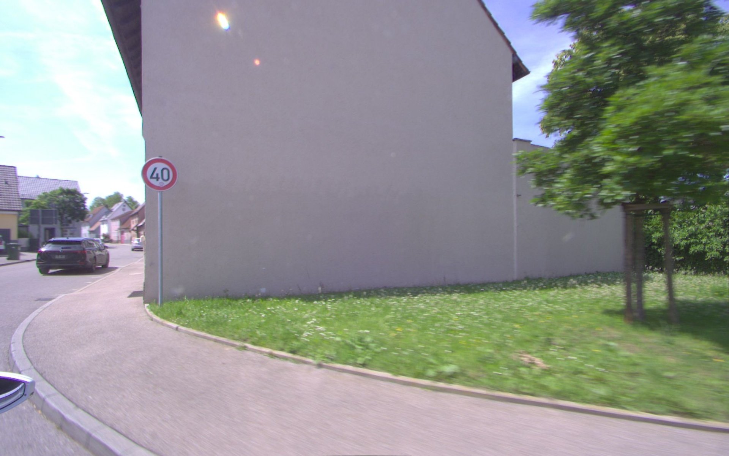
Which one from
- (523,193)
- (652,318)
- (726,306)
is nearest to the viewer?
(652,318)

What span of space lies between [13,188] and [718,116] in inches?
2030

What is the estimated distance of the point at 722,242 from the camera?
13.6 metres

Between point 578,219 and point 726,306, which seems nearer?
point 578,219

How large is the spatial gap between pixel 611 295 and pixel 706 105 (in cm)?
495

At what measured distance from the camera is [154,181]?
270 inches

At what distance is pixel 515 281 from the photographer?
38.2 ft

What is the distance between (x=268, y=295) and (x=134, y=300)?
112 inches

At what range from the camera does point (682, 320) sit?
5.43m

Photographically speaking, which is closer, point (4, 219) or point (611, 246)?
point (611, 246)

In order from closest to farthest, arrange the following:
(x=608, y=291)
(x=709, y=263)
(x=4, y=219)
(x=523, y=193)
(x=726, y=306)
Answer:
1. (x=726, y=306)
2. (x=608, y=291)
3. (x=523, y=193)
4. (x=709, y=263)
5. (x=4, y=219)

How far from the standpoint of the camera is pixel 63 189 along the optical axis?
52.6m

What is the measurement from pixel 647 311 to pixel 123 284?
12.7 meters

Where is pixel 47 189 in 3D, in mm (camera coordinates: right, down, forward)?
(-43752, -5987, 51303)

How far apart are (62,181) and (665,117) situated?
74.4 m

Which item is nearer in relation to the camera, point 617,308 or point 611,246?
point 617,308

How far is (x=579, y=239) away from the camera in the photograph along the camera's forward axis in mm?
13539

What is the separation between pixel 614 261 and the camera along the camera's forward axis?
15225mm

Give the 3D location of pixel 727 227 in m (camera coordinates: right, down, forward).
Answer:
(13.38, -0.27, 13.76)

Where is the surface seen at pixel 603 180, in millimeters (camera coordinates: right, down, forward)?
(3036, -666, 4738)

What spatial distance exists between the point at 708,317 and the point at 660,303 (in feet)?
3.45

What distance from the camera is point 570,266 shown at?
43.2 feet

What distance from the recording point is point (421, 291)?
8977 mm
